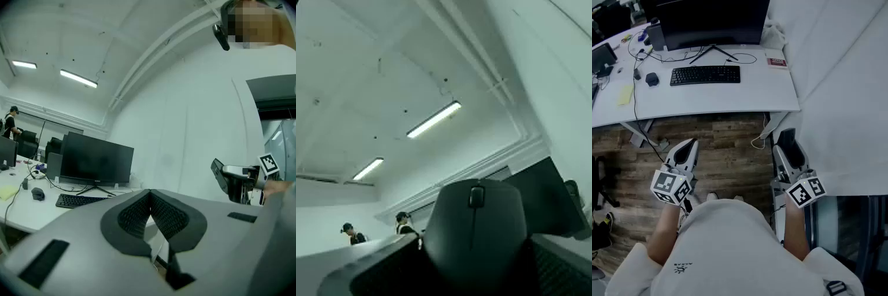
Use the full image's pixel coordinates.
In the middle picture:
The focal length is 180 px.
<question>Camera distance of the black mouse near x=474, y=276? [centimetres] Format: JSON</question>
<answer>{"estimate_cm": 8.5}</answer>
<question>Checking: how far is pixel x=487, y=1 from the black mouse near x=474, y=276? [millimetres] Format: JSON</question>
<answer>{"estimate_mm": 1952}</answer>
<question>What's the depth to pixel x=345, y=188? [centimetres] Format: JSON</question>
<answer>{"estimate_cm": 460.1}</answer>
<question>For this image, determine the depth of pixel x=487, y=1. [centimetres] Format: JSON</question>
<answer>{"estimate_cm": 135.2}</answer>
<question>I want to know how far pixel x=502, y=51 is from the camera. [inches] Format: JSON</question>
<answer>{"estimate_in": 95.9}</answer>
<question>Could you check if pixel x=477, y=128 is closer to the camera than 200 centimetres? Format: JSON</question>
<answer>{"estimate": false}</answer>
